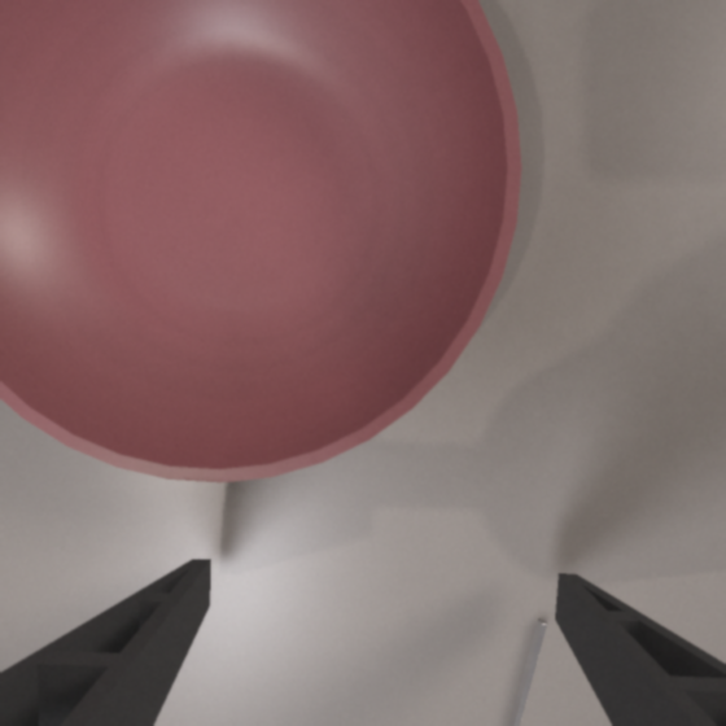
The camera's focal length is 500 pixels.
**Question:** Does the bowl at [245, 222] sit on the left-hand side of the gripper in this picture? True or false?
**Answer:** True.

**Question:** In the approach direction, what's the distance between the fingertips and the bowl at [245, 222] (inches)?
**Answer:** ~0.4 inches.

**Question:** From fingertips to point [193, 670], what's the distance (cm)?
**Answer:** ~6.6 centimeters.

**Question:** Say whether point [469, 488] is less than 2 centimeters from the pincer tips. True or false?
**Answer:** False.

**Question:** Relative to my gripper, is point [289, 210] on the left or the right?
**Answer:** Left.

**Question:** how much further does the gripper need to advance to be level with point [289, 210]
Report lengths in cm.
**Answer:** ~0.9 centimeters.

